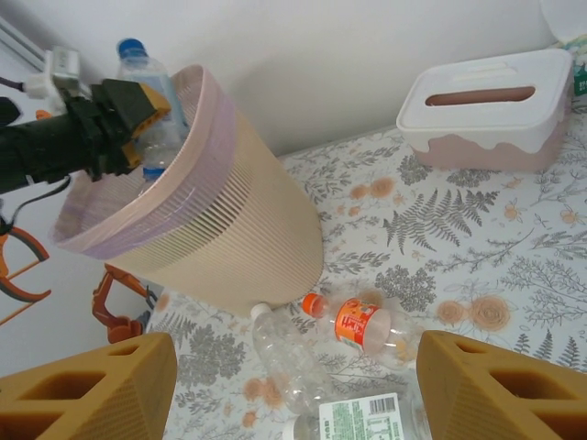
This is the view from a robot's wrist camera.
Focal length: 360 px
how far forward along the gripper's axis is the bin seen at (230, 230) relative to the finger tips 30.7 centimetres
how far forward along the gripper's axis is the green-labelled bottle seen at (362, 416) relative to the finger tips 17.7 centimetres
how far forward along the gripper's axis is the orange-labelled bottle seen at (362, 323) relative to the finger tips 24.7 centimetres
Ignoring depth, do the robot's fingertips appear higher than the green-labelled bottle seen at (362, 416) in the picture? yep
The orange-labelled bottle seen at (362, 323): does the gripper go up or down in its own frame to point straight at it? down
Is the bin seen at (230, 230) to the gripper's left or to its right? left
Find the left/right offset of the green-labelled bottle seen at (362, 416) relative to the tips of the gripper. 7.1 centimetres to the right
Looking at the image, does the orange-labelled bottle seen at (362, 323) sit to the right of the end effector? yep
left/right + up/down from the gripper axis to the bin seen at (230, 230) 7.6 centimetres to the left, 12.8 centimetres down
